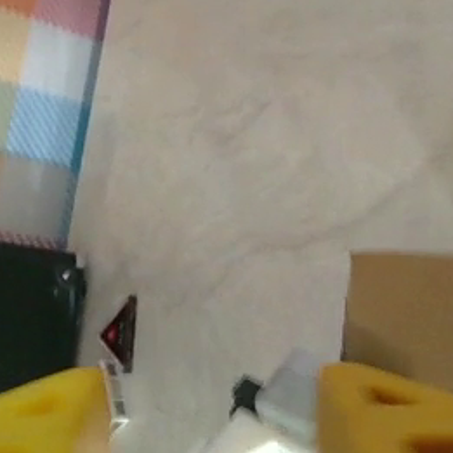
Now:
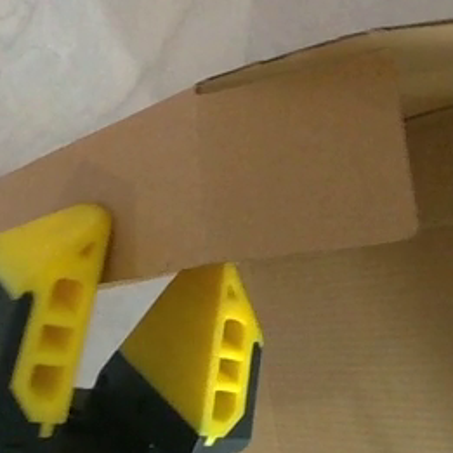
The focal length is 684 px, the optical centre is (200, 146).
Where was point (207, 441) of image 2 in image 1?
out of view
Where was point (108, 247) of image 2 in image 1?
moved
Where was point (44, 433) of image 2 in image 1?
out of view
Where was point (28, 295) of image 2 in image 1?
out of view
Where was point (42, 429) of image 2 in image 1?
out of view
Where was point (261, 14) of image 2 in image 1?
out of view
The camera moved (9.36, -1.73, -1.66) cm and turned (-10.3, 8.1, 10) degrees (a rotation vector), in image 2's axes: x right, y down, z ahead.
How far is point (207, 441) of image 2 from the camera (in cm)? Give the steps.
Same point in image 1: out of view, so can't triangulate
Depth by eye ≈ 22.5 cm
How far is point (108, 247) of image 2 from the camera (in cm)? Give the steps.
Same point in image 1: it moved, so can't triangulate
Depth by eye ≈ 20.6 cm
